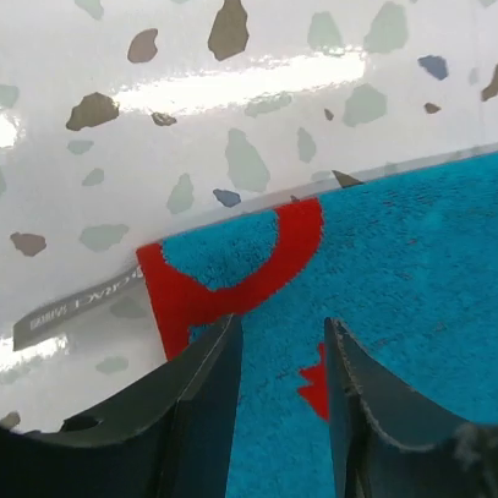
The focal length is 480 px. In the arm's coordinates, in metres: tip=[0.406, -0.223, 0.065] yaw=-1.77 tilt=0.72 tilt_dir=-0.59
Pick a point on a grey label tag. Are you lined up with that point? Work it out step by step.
Grey label tag: at (28, 329)
Spot straight below the gripper: (251, 290)
Error right in the image ≈ -0.081 m
Error up in the image ≈ -0.011 m
Image right, in the arm's axes = (cos(yaw), sin(yaw)) = (cos(-1.77), sin(-1.77)) = (-0.198, -0.980)
Image up, in the arm's axes = (-sin(yaw), cos(yaw)) = (0.980, -0.198)
Move = error right × image right + error up × image up = -0.081 × (-0.198, -0.980) + (-0.011) × (0.980, -0.198) = (0.005, 0.082) m
New position = tip + move = (0.406, -0.223) + (0.005, 0.082) = (0.411, -0.141) m
Distance to move = √(0.005² + 0.082²) = 0.082 m
Lined up (within 0.02 m)? 0.082 ≥ 0.02, so no
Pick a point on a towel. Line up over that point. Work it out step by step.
Towel: at (477, 273)
Spot straight below the gripper: (251, 290)
Error right in the image ≈ 0.116 m
Error up in the image ≈ -0.004 m
Image right, in the arm's axes = (cos(yaw), sin(yaw)) = (cos(-1.77), sin(-1.77)) = (-0.198, -0.980)
Image up, in the arm's axes = (-sin(yaw), cos(yaw)) = (0.980, -0.198)
Move = error right × image right + error up × image up = 0.116 × (-0.198, -0.980) + (-0.004) × (0.980, -0.198) = (-0.027, -0.113) m
New position = tip + move = (0.406, -0.223) + (-0.027, -0.113) = (0.379, -0.336) m
Distance to move = √((-0.027)² + (-0.113)²) = 0.116 m
Lined up already (within 0.02 m)? 0.116 ≥ 0.02, so no
